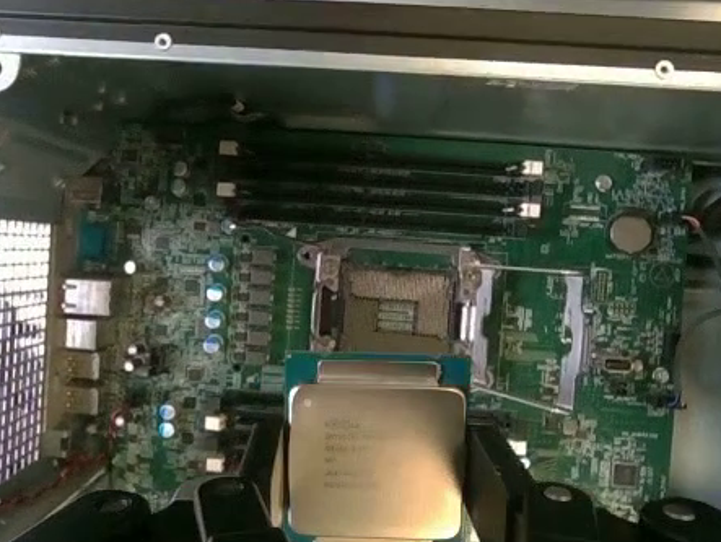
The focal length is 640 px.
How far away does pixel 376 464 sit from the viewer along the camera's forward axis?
142 millimetres

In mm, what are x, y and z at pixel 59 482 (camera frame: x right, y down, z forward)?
(-144, 101, 298)

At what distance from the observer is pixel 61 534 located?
90mm

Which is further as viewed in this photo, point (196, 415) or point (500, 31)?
point (196, 415)

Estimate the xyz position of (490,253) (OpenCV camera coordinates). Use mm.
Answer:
(66, -9, 334)

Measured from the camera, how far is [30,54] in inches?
7.08

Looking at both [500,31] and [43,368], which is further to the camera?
[43,368]

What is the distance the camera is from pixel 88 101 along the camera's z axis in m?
0.253

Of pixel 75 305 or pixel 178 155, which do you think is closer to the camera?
pixel 75 305

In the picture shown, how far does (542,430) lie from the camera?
1.109 ft

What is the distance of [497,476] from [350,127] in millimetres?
234

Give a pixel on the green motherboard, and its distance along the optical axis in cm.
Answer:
[585,352], 27.8 cm

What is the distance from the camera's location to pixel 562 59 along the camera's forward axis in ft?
0.587

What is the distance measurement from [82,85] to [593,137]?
0.755 feet

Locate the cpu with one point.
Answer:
[376,463]

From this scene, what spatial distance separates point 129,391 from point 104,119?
0.466 ft

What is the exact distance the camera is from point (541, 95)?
9.50 inches

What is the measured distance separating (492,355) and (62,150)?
0.222 metres

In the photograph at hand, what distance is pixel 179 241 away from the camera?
1.087ft
